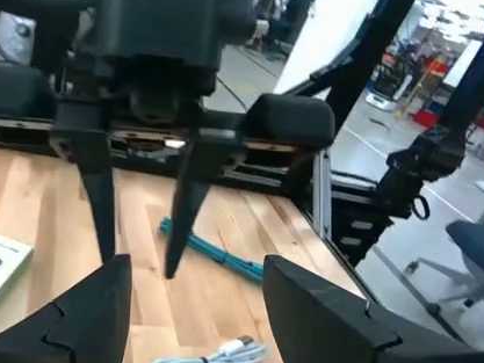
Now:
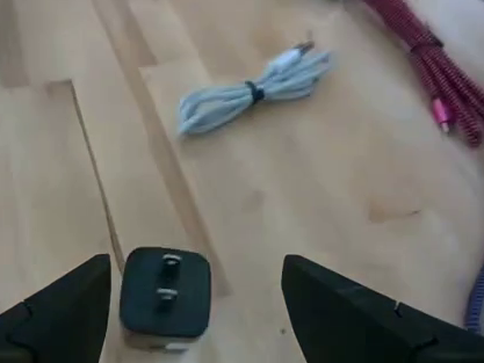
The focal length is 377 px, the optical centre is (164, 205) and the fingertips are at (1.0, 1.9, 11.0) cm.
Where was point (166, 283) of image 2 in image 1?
out of view
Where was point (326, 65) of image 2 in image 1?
[262, 356]
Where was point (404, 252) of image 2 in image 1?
out of view
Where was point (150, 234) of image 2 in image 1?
out of view
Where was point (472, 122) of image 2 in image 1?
out of view
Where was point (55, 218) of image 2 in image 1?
out of view
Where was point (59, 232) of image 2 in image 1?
out of view
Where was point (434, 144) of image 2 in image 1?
out of view
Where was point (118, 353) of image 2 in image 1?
out of view
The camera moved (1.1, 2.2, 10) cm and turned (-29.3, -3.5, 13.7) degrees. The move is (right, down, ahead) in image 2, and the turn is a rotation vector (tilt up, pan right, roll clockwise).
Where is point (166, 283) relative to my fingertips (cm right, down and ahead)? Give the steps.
Match in image 1: out of view, so can't triangulate
Estimated depth ≈ 13.3 cm
Right of the camera = (x - centre x) · depth / focal length = (166 - 164) · 13.3 / 377 = 0.1 cm
Down from the camera = (y - centre y) · depth / focal length = (283 - 205) · 13.3 / 377 = 2.8 cm
From the fingertips = (right, down, depth) - fingertips = (0.1, 2.8, 13.3) - (1.0, 1.9, 11.0) = (-0.9, 0.9, 2.3) cm
Would closing now pinch that exact spot? no
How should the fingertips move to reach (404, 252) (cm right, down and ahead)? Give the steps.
Match in image 1: out of view, so can't triangulate
Estimated depth ≈ 19.3 cm
Right of the camera = (x - centre x) · depth / focal length = (404 - 164) · 19.3 / 377 = 12.3 cm
Down from the camera = (y - centre y) · depth / focal length = (252 - 205) · 19.3 / 377 = 2.4 cm
From the fingertips = (right, down, depth) - fingertips = (12.3, 2.4, 19.3) - (1.0, 1.9, 11.0) = (11.3, 0.5, 8.3) cm
Would closing now pinch that exact spot? no
